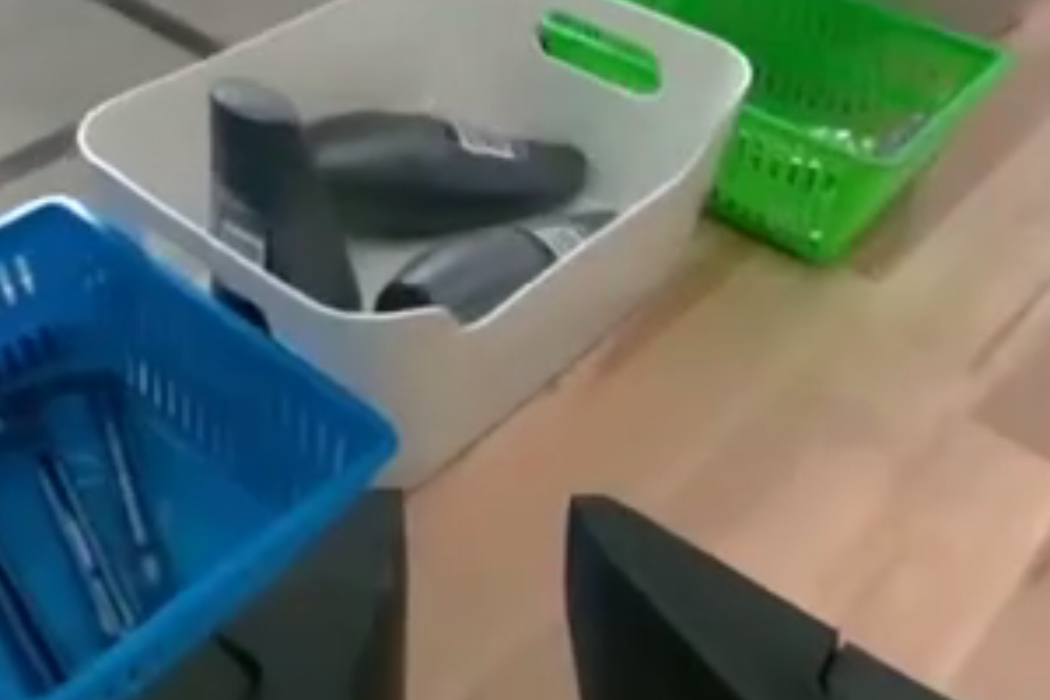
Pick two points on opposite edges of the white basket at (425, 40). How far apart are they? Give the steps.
True span ≈ 15.2 cm
Edges: (303, 17), (614, 320)
Span in the image = √((614 − 303)² + (320 − 17)²) = 434 px
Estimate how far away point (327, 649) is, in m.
0.073
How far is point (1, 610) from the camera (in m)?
0.305
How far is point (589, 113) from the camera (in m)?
0.433
